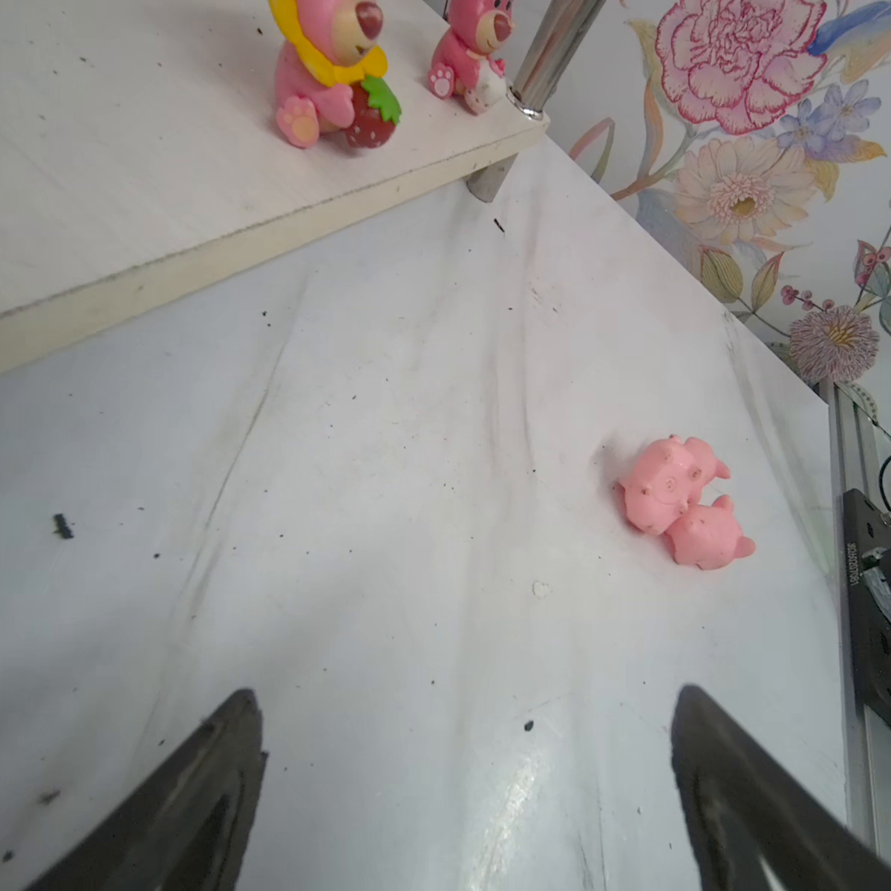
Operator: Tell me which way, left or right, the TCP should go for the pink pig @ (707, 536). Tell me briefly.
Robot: Pretty sure it's right.
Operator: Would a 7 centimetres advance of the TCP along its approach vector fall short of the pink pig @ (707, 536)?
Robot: yes
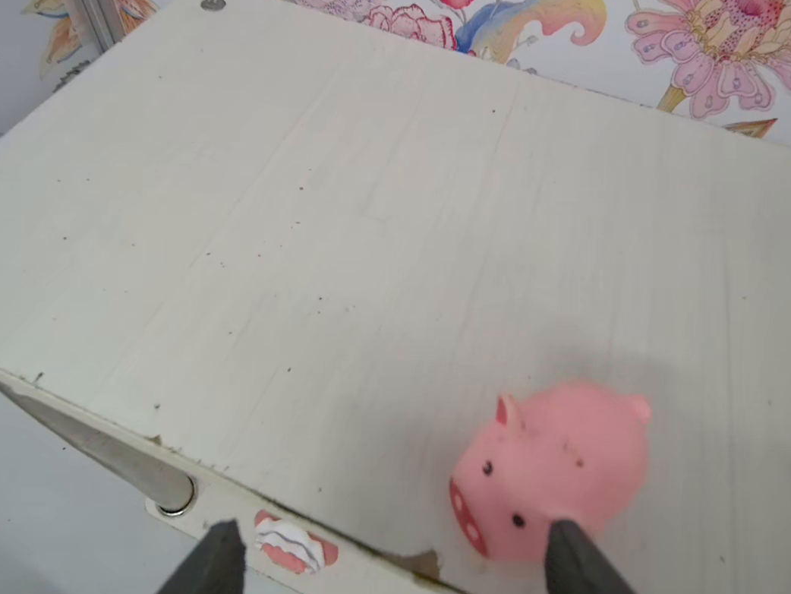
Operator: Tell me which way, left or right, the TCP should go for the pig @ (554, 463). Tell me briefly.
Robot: Pretty sure it's right.
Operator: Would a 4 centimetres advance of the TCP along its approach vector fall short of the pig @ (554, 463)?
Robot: no
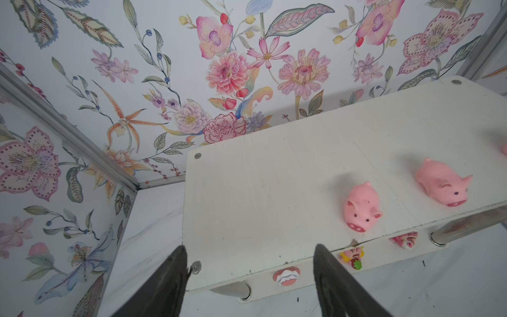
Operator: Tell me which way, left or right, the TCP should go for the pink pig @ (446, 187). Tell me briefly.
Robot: Pretty sure it's right.
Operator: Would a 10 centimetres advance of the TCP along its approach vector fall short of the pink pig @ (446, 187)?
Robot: no
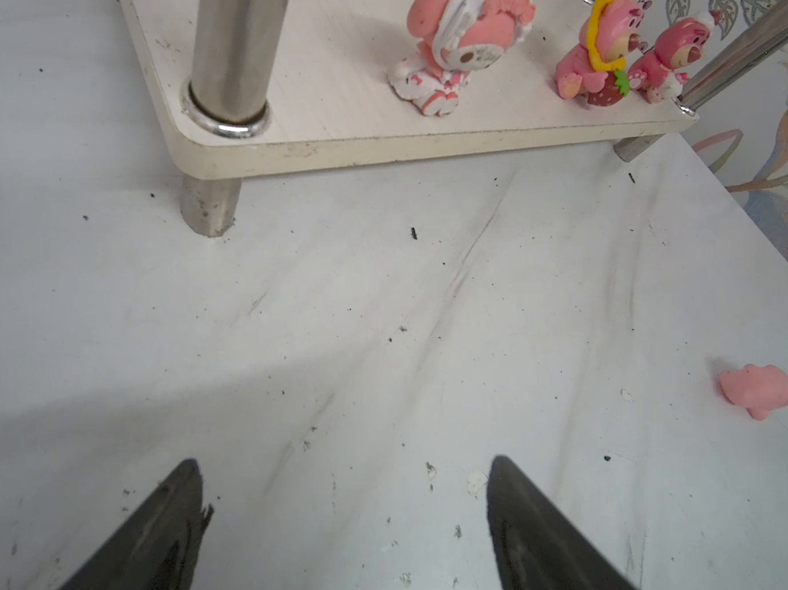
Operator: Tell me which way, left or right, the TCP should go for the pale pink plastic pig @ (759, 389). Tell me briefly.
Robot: Pretty sure it's right.
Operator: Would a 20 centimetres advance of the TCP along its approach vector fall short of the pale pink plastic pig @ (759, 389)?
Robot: no
